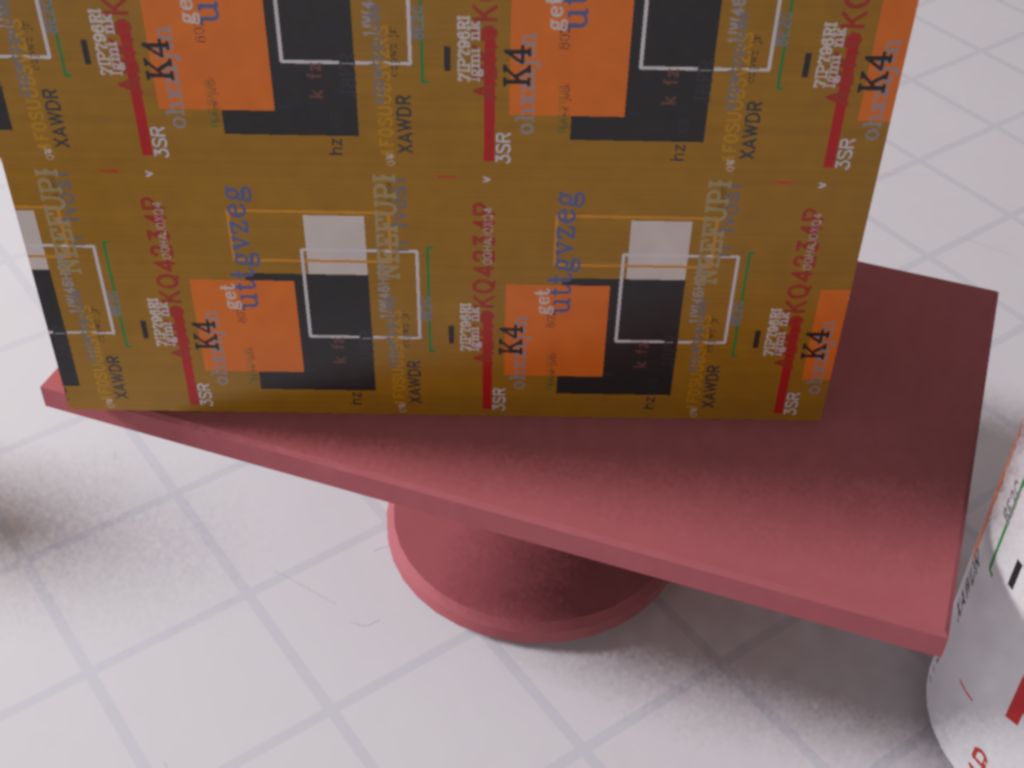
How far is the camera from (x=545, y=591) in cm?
34.8

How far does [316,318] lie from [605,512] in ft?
0.24

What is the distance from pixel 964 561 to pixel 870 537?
3.97 inches

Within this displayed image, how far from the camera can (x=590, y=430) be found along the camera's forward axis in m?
0.30

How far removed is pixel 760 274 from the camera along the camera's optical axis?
0.28m

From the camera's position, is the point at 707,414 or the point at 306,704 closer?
the point at 707,414

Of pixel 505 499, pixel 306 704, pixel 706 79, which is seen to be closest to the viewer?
pixel 706 79

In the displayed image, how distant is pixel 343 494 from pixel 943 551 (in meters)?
0.17

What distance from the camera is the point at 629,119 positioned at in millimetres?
254

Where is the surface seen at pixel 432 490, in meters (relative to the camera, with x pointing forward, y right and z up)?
(0.289, -0.017, -0.023)

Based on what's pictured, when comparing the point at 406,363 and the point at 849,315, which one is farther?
the point at 849,315

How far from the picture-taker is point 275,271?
0.28 m

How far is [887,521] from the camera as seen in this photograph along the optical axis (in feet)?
0.93

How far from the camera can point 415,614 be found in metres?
0.35

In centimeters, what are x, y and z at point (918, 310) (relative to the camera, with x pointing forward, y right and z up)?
(33.7, 10.0, 1.8)

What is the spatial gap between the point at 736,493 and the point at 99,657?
16.5 centimetres

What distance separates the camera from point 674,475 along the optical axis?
0.962ft

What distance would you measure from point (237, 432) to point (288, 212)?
0.06 m

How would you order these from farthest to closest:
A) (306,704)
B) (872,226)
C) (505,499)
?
(872,226), (306,704), (505,499)

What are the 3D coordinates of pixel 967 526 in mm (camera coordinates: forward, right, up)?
(378, 126, -39)

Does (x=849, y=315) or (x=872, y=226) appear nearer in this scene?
(x=849, y=315)

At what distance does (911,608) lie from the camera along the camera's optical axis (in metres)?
0.27

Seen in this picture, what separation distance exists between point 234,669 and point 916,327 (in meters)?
0.19
